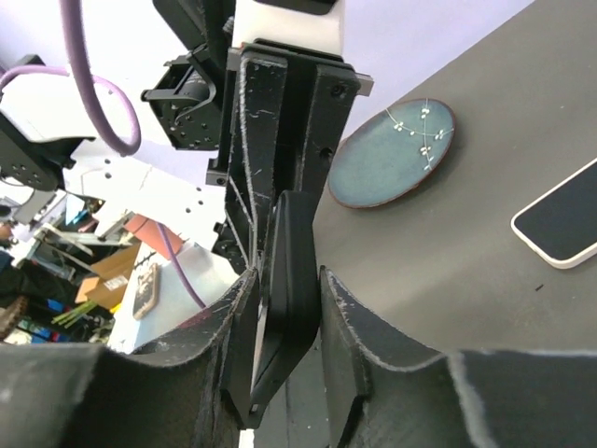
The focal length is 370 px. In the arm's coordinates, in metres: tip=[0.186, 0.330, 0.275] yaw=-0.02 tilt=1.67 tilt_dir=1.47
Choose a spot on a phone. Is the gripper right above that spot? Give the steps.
Phone: at (556, 226)
Where the gripper would land: (289, 276)
Offset right in the image ≈ 0.130 m
Offset up in the image ≈ 0.154 m
Image right, in the arm's axes = (cos(yaw), sin(yaw)) = (cos(-0.02), sin(-0.02)) = (1.000, -0.020)
Image up, in the arm's axes = (-sin(yaw), cos(yaw)) = (0.020, 1.000)
Move = offset right × image right + offset up × image up = 0.130 × (1.000, -0.020) + 0.154 × (0.020, 1.000) = (0.133, 0.151) m
Target = tip + move = (0.186, 0.330) + (0.133, 0.151) = (0.319, 0.481) m
Distance to move = √(0.133² + 0.151²) = 0.201 m
Lined up (within 0.02 m)? 0.201 ≥ 0.02, so no
